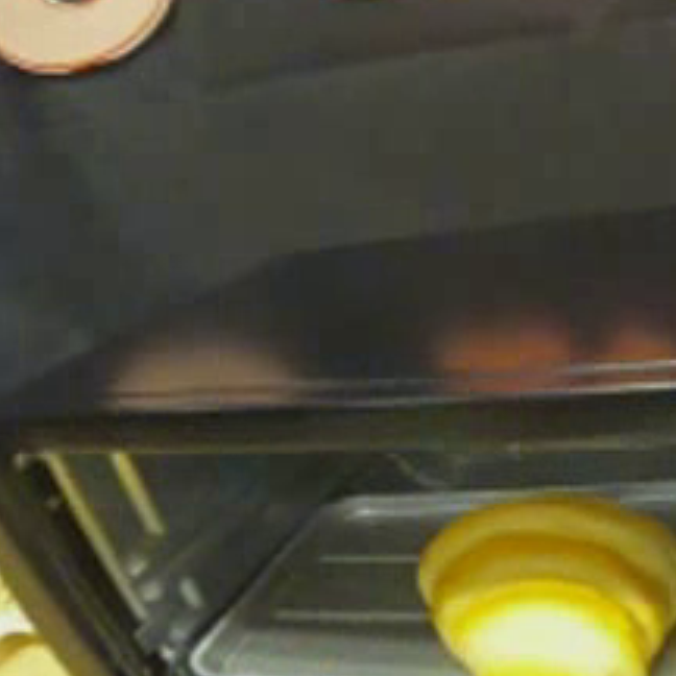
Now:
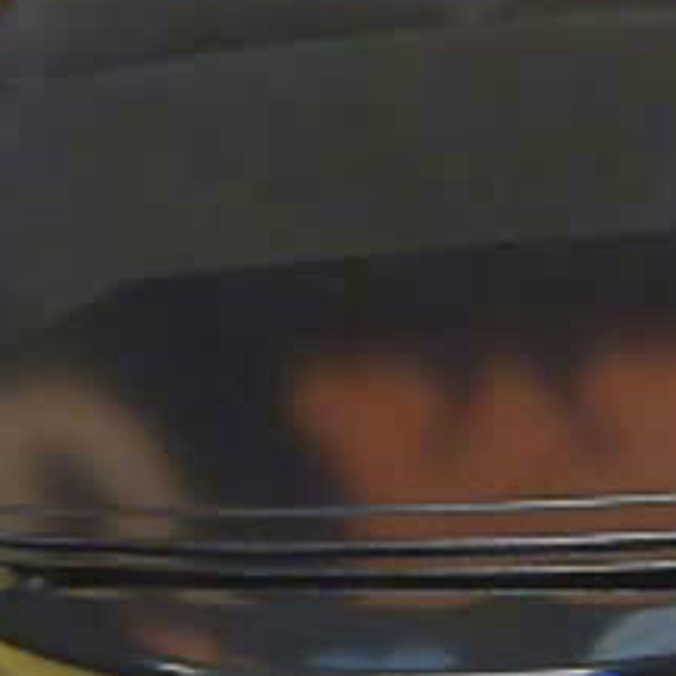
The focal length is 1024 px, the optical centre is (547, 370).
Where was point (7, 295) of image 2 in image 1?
[179, 287]
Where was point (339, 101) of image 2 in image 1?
[472, 105]
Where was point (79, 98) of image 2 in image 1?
[237, 108]
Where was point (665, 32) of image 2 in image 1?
out of view
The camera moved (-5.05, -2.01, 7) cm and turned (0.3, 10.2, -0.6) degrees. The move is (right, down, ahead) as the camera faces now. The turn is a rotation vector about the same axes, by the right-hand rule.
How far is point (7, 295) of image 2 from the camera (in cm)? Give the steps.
Same point in image 1: (179, 287)
Lens distortion: too large to triangulate
Depth by eye ~ 90.0 cm
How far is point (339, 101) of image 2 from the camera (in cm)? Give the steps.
Same point in image 1: (472, 105)
Lens distortion: too large to triangulate
Depth by eye ~ 77.4 cm
